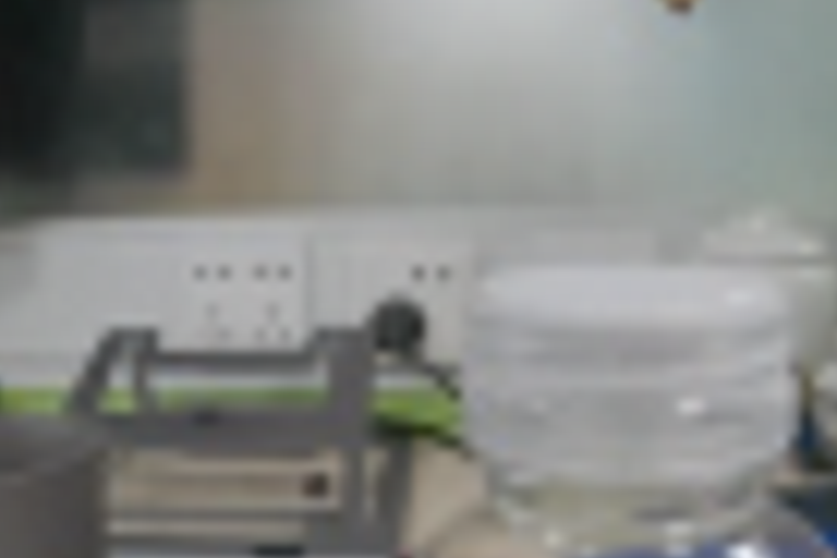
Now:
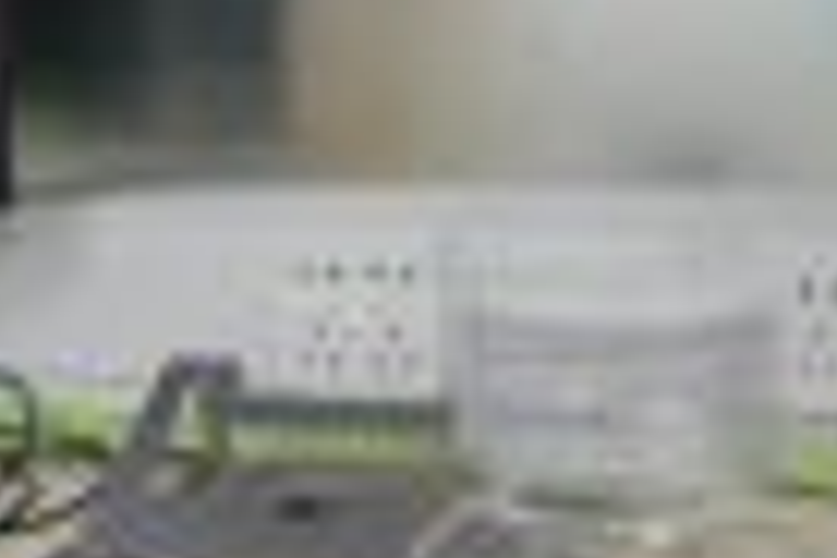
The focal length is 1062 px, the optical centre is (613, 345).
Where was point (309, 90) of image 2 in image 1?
[207, 141]
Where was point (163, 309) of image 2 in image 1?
[96, 301]
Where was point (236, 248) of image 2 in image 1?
[153, 255]
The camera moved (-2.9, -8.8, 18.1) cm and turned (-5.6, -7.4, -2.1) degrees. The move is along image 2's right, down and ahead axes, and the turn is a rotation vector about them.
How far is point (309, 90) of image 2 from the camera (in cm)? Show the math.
Same point in image 1: (207, 141)
Lens distortion: too large to triangulate
Depth by eye ≈ 50.9 cm
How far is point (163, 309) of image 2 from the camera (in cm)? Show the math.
Same point in image 1: (96, 301)
Lens distortion: too large to triangulate
Depth by eye ≈ 51.8 cm
